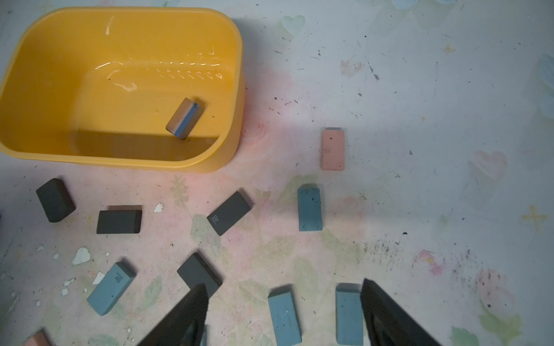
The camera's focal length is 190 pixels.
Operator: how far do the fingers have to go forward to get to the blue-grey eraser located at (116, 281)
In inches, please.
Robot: Something like 3.0 inches.
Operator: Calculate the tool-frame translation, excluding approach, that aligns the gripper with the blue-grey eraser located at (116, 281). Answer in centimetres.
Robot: The gripper should go 17.8 centimetres to the left and 9.9 centimetres down.
